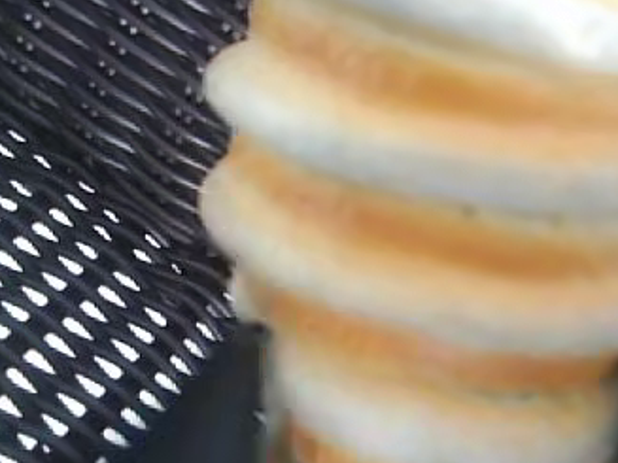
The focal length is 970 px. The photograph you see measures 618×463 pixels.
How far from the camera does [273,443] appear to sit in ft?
0.381

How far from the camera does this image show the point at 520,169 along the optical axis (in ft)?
0.331

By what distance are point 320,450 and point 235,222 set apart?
28 mm

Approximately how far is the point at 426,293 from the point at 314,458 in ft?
0.077

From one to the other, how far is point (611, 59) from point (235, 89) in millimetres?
43

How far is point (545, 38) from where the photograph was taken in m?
0.096

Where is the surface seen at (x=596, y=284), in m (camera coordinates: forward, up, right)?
(0.105, -0.006, 0.032)

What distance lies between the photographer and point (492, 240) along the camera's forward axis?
105mm

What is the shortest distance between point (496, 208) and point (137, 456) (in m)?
0.043

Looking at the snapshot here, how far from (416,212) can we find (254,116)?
2.2 cm

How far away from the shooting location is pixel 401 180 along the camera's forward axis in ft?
0.344

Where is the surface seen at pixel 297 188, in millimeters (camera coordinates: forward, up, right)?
(112, 5, -1)

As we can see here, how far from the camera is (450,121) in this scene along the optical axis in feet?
0.337

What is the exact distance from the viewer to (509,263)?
0.345ft

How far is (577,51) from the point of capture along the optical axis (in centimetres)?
9.6

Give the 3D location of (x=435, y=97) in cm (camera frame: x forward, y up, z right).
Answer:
(10.3, 1.4, 1.4)

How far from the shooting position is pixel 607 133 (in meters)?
0.101
